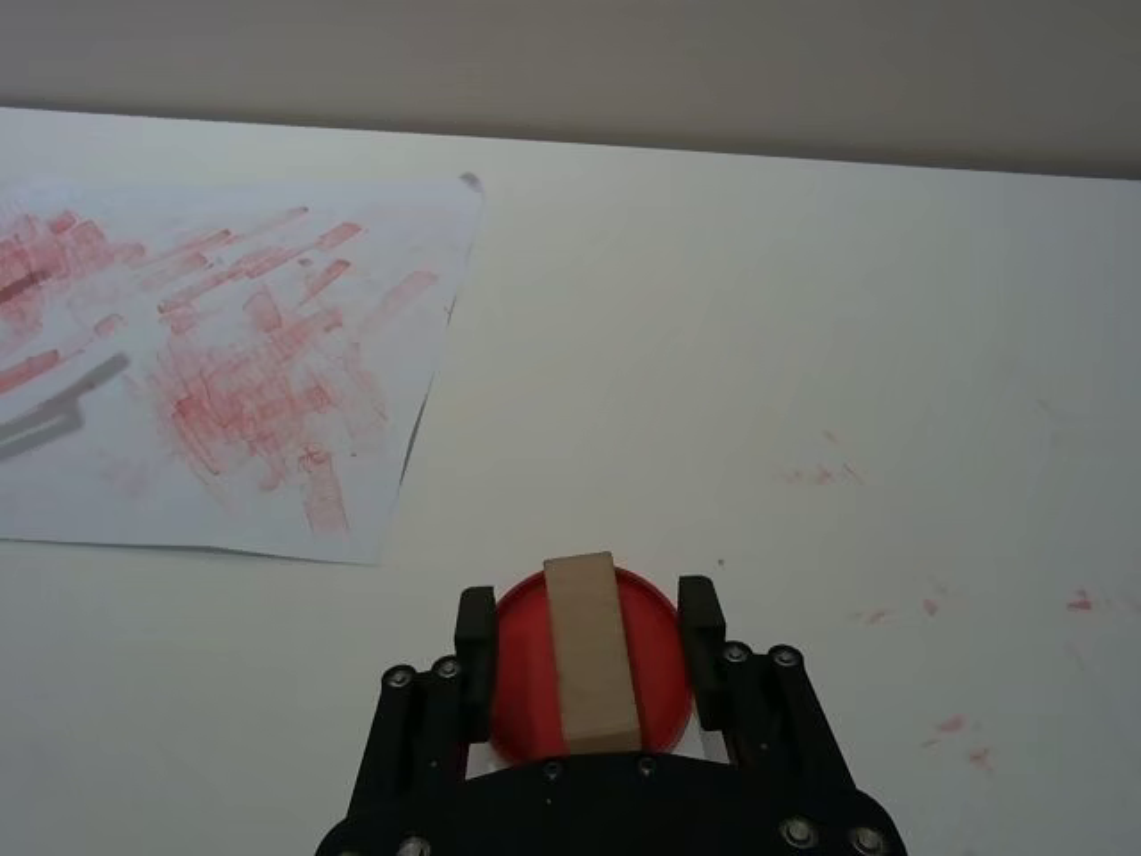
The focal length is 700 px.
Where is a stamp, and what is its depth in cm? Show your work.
Position in the image: (596, 651)
Edge pixels: (555, 658), (626, 650)
Size in pixels = √((626 - 555)² + (658 - 650)²) = 71 px
Actual size ≈ 1.6 cm
Distance from the camera = focal length · actual size / size in pixels = 700 · 1.6 / 71 = 15.8 cm
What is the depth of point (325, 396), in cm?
27.7
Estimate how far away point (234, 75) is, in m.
0.37
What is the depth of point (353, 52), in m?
0.35
